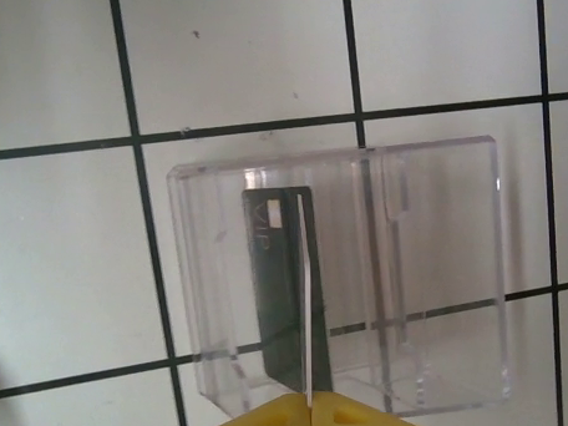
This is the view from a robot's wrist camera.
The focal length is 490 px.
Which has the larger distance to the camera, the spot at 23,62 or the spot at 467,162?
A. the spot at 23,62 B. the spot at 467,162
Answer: B
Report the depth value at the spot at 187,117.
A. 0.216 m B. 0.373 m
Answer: A
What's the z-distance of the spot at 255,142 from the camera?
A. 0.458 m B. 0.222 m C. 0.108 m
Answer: B
